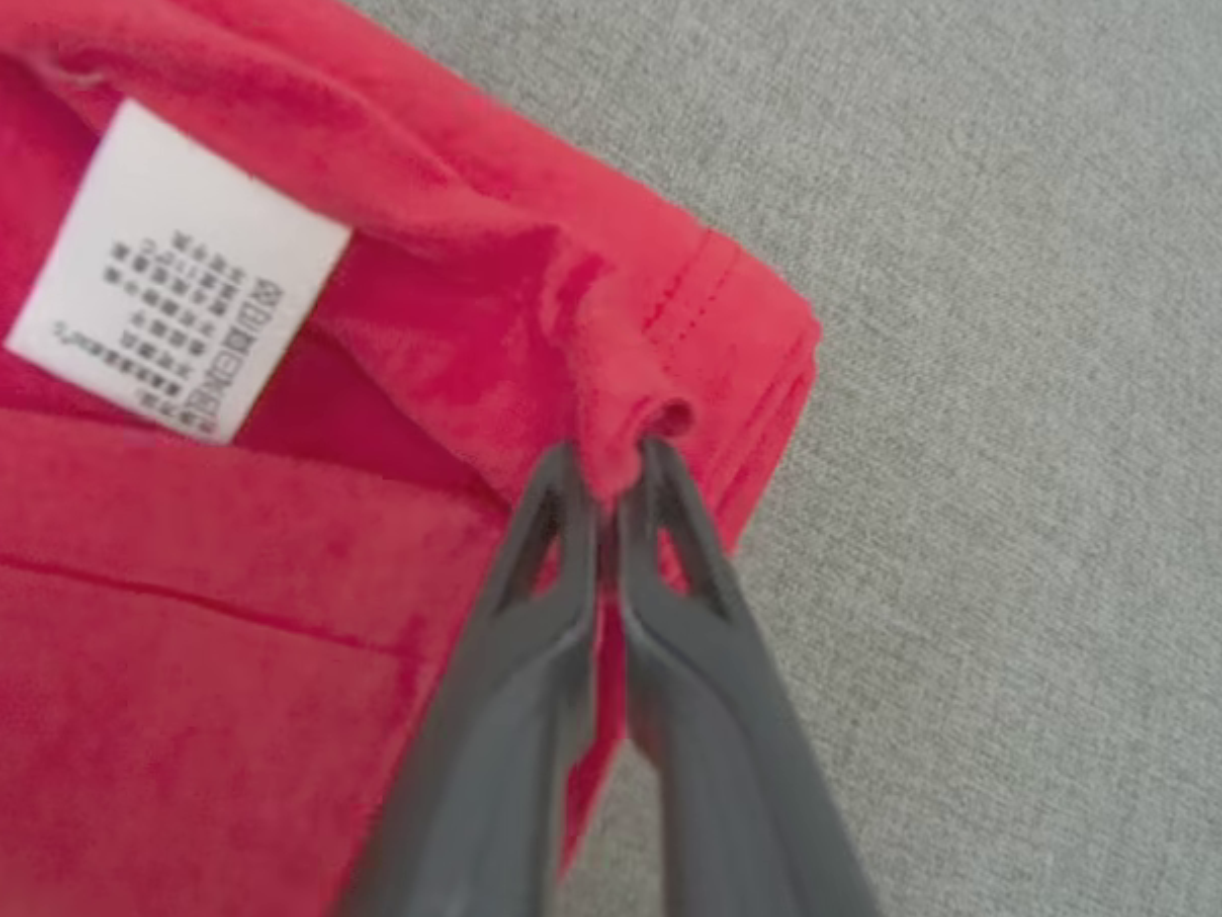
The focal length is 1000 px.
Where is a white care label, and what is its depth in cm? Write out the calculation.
Pixel: (177, 276)
Edges: (65, 223), (290, 342)
Apparent span = √((290 − 65)² + (342 − 223)²) = 255 px
Real span ≈ 2.8 cm
Depth = focal length × real span ÷ apparent span = 1000 × 2.8 ÷ 255 = 11.0 cm
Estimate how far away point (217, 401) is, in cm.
12.1
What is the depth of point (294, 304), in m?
0.12
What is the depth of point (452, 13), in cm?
15.3
